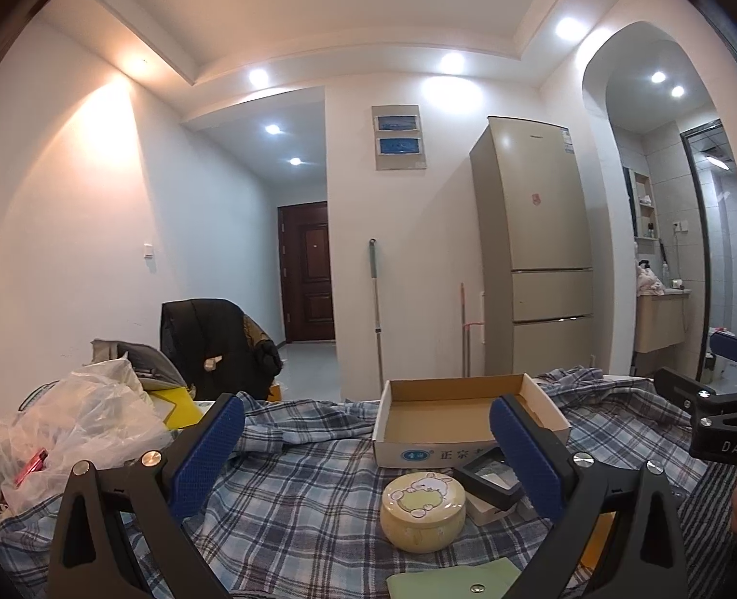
Operator: Could you estimate how far pixel (293,189) is from the camera?
Robot: ~4.42 m
Operator: If I'm looking through this camera, how far away is pixel (329,127)?
Robot: ~1.78 m
Operator: how far away is pixel (476,355) from pixel (512,79)
Robot: ~2.14 m
Operator: Tell me how far into the scene pixel (484,312) sits, measured from the camera.
Robot: ~1.77 m
Operator: So how much further back is pixel (512,79) than pixel (457,414), then?
Robot: ~1.22 m
Operator: How far into the scene is pixel (419,292), counting from the camera?
Robot: ~1.80 m
Operator: Distance, pixel (457,414) to pixel (419,292)?
Robot: ~1.41 m
